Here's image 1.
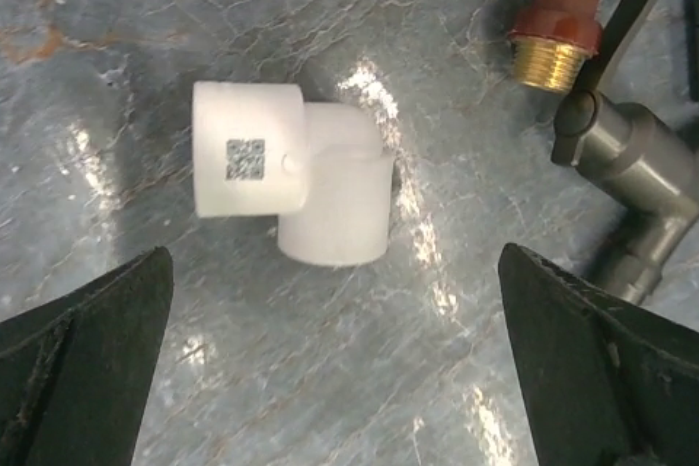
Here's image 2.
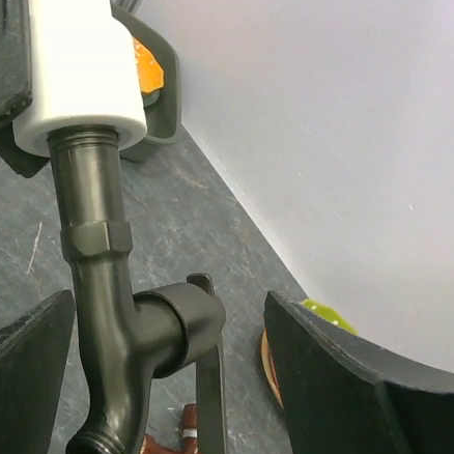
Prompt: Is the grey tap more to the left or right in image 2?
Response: Left

